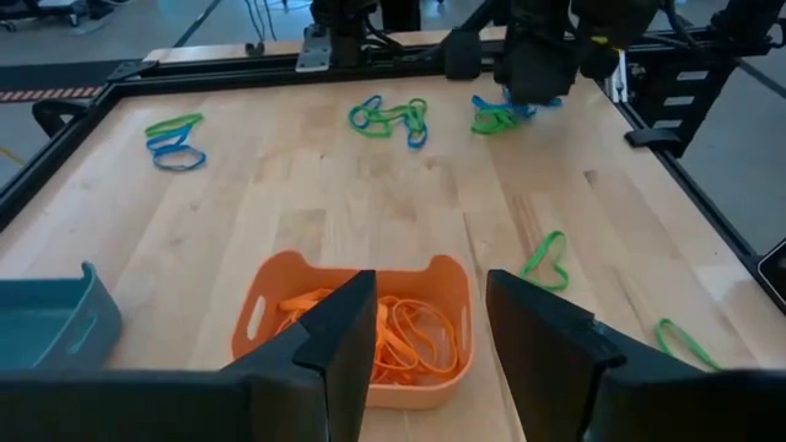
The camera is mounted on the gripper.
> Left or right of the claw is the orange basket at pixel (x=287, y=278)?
left
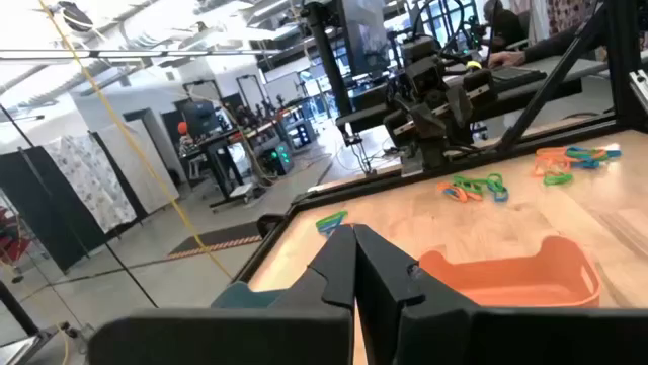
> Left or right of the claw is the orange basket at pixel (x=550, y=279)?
right
